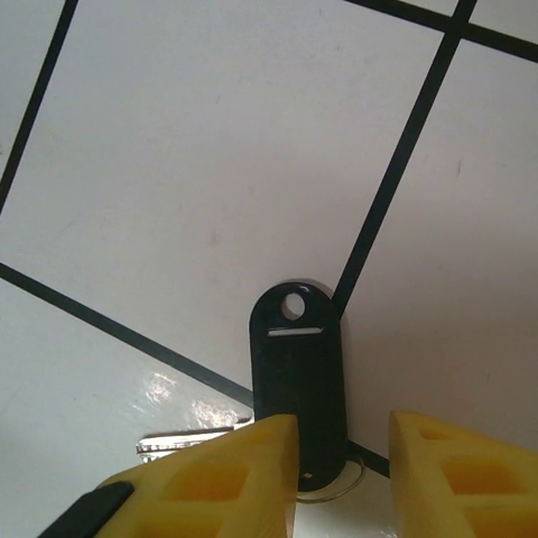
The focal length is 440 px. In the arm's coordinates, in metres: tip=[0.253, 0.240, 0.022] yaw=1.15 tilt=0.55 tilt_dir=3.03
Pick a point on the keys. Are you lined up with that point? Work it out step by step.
Keys: pixel (297, 381)
Going straight down, the gripper lands at: (351, 423)
Gap right in the image ≈ -0.013 m
Gap up in the image ≈ 0.010 m
Image right, in the arm's axes = (cos(yaw), sin(yaw)) = (cos(1.15), sin(1.15)) = (0.408, 0.913)
Image up, in the arm's axes = (-sin(yaw), cos(yaw)) = (-0.913, 0.408)
Move = gap right × image right + gap up × image up = -0.013 × (0.408, 0.913) + 0.010 × (-0.913, 0.408) = (-0.014, -0.008) m
Goal = tip + move = (0.253, 0.240) + (-0.014, -0.008) = (0.239, 0.232) m
Length of the move = √((-0.014)² + (-0.008)²) = 0.016 m
Lined up (within 0.02 m)? 0.016 < 0.02, so yes
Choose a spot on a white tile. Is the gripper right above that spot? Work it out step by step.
White tile: pixel (536, 280)
Going straight down, the gripper lands at: (351, 423)
Gap right in the image ≈ 0.042 m
Gap up in the image ≈ 0.032 m
Image right, in the arm's axes = (cos(yaw), sin(yaw)) = (cos(1.15), sin(1.15)) = (0.408, 0.913)
Image up, in the arm's axes = (-sin(yaw), cos(yaw)) = (-0.913, 0.408)
Move = gap right × image right + gap up × image up = 0.042 × (0.408, 0.913) + 0.032 × (-0.913, 0.408) = (-0.012, 0.051) m
Goal = tip + move = (0.253, 0.240) + (-0.012, 0.051) = (0.241, 0.291) m
Length of the move = √((-0.012)² + 0.051²) = 0.052 m
Lined up (within 0.02 m)? 0.052 ≥ 0.02, so no
